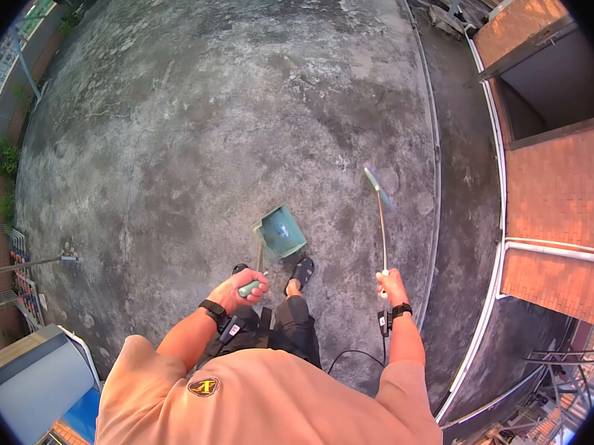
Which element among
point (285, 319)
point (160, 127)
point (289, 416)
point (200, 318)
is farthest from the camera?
point (160, 127)

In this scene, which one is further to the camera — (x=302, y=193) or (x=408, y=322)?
(x=302, y=193)

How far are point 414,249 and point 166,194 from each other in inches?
60.09

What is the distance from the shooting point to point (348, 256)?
48.94 inches

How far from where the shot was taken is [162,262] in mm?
1169

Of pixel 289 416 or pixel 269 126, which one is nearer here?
pixel 289 416

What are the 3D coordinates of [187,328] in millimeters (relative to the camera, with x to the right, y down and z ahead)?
(-199, 194, 348)

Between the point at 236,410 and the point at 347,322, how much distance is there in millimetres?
1190

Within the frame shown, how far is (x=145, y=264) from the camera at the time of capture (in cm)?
115.8

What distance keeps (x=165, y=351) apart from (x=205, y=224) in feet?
3.192

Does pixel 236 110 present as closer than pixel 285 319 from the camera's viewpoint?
No

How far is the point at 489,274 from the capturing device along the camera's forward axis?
129.8 centimetres

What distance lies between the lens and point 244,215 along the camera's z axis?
1.213m

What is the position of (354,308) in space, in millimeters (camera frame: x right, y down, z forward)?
(339, 503, 1235)

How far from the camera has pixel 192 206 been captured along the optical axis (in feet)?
3.891

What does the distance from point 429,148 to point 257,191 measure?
112.4 cm

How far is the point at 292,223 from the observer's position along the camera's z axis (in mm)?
1212

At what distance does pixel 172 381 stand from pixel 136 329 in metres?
1.385

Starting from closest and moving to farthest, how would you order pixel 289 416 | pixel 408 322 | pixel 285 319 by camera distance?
1. pixel 289 416
2. pixel 408 322
3. pixel 285 319

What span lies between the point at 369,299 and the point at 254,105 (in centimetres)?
133.0

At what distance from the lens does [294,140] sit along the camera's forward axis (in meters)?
1.220

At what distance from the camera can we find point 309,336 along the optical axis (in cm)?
61.9

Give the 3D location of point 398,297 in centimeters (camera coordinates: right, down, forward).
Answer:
(26.1, 19.1, 52.3)
